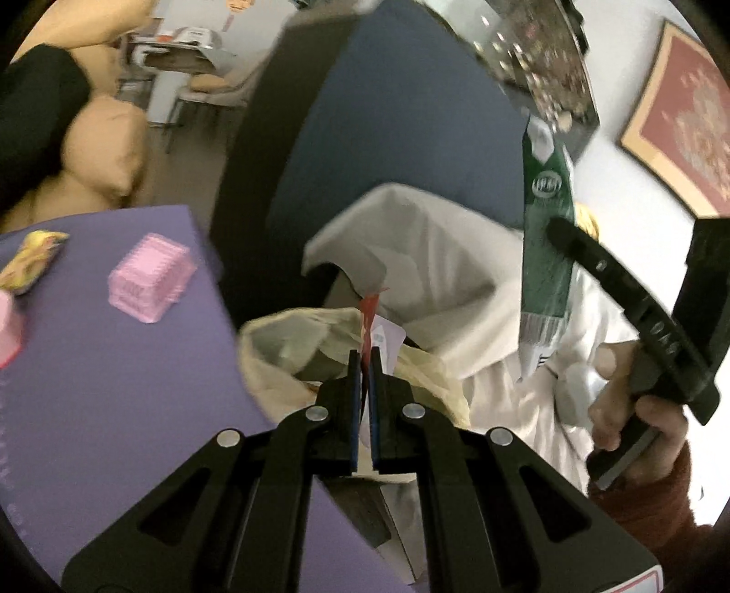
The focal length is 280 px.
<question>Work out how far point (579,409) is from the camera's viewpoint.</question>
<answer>Approx. 44.1 cm</answer>
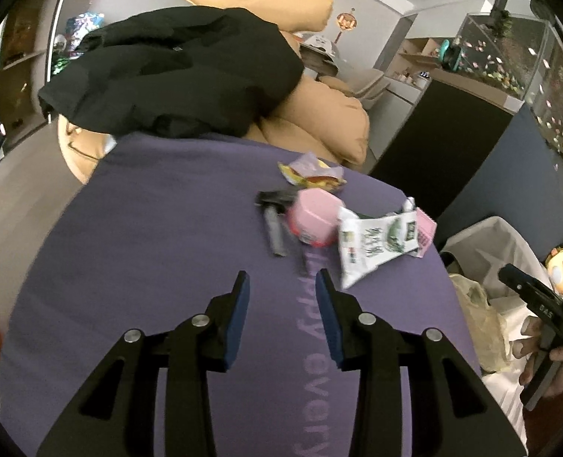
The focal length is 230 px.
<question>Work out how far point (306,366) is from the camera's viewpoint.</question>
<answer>Approx. 15.4 cm</answer>
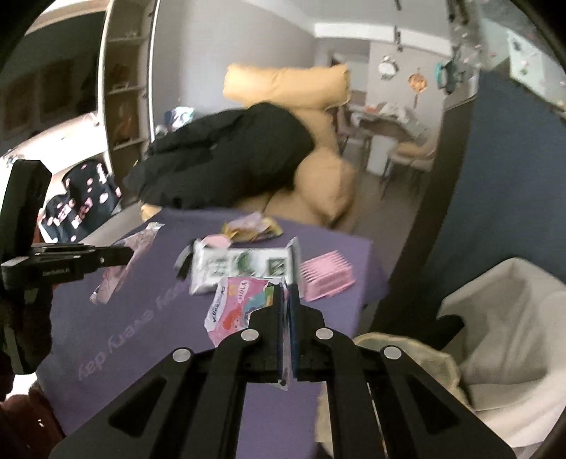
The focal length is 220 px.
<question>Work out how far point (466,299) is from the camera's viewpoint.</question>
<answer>Approx. 30.4 cm</answer>
